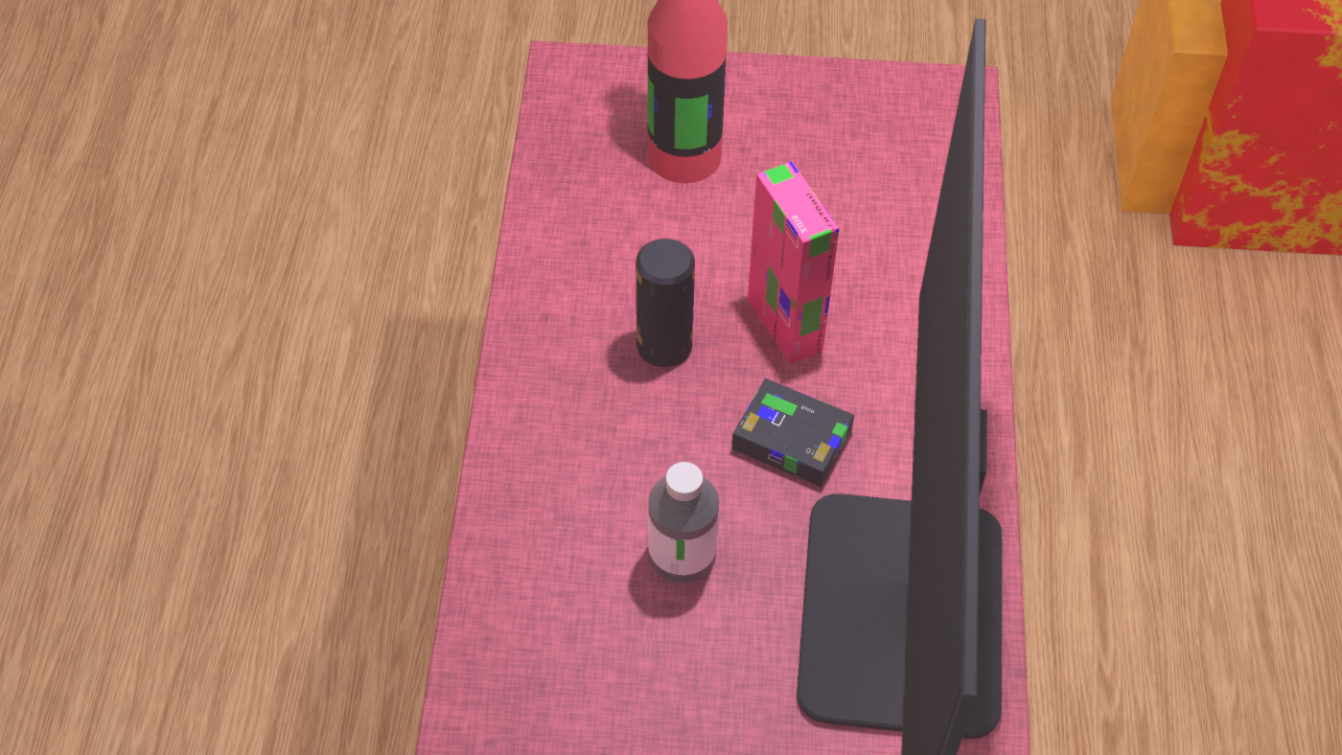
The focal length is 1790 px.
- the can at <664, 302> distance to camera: 5.3 feet
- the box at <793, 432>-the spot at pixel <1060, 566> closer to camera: the box at <793, 432>
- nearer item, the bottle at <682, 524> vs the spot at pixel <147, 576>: the bottle at <682, 524>
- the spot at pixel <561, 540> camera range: 5.2 feet
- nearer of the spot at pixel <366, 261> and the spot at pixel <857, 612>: the spot at pixel <857, 612>
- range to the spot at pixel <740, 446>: 5.3 feet
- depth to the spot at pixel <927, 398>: 4.7 feet
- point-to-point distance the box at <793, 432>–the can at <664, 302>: 0.5 feet
